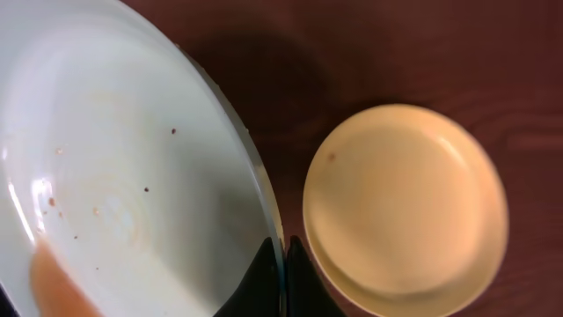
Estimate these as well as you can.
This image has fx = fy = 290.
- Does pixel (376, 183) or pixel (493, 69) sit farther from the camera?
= pixel (493, 69)
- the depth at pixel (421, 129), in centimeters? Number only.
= 28.2
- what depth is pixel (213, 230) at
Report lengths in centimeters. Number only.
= 13.0
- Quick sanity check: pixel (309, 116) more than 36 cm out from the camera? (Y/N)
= N
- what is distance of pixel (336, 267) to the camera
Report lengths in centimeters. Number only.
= 25.2
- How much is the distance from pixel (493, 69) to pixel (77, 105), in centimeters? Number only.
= 38.9
